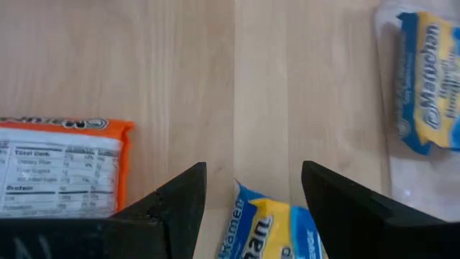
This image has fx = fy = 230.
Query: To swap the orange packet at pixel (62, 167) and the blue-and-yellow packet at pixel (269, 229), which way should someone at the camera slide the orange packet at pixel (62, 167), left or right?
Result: right
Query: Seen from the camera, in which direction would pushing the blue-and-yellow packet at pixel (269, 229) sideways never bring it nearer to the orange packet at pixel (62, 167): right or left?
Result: right
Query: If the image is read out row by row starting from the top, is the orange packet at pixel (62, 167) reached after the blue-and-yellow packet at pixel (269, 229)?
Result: no
